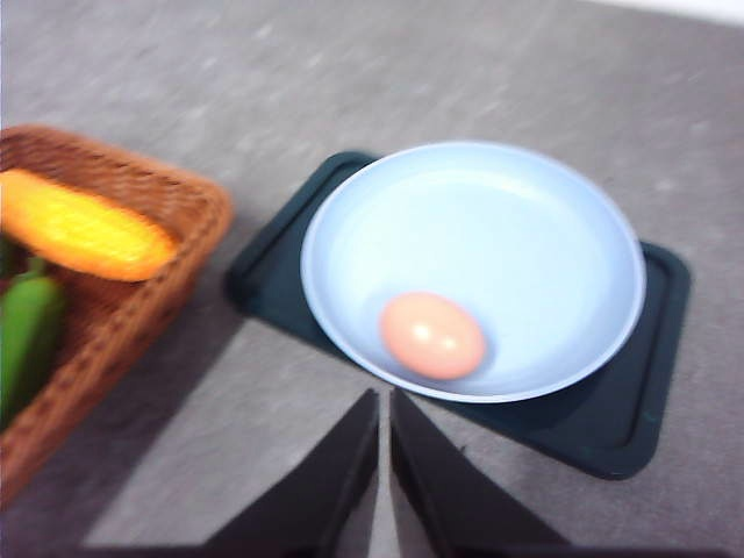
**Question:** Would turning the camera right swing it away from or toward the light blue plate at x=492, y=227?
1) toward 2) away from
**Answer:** 1

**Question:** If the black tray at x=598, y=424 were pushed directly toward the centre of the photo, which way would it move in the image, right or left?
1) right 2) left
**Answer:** 2

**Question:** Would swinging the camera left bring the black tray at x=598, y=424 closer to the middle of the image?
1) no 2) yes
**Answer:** 1

